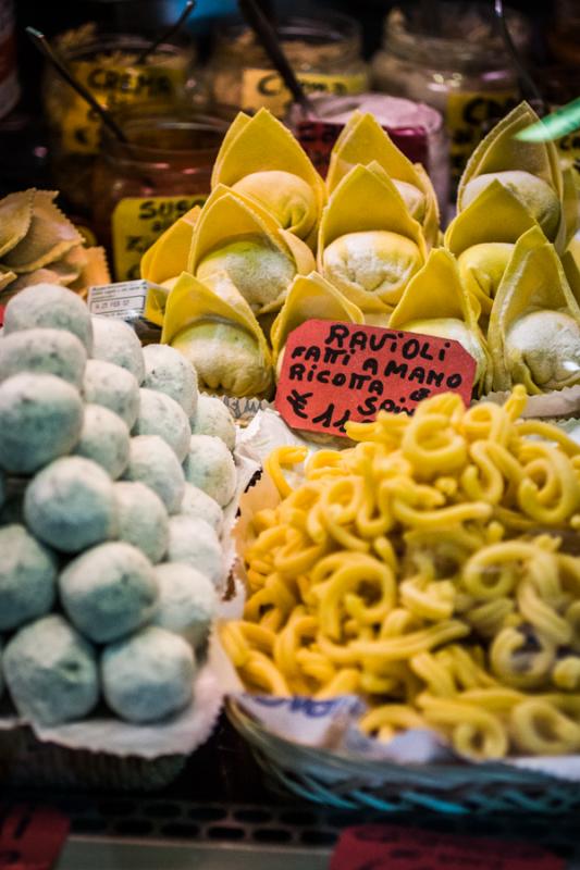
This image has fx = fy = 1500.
Let's figure out how wide the glass jar located at (110, 90) is. Give it in inches. Number only.
4.2
Let's figure out how wide the pale blue dough ball located at (109, 592) is. Give it in inches. Number only.
1.5
Let's figure out how wide the handmade ravioli located at (369, 240) is. Give it in inches. Number only.
2.2
Which is the more faraway one, the small price card located at (365, 374) or the yellow label on jar located at (282, 97)?
yellow label on jar
Order the pale blue dough ball located at (109, 592) and the glass jar located at (110, 90) by distance to the camera: which is closest?
pale blue dough ball
Camera-to-handmade ravioli located at (369, 240) range, in inches? Number only.
30.9
The handmade ravioli located at (369, 240) — real length, in inches? Number only.
3.1
How long would the small price card located at (365, 374) be if I held it up to a ruler, in inches? Number only.
3.9
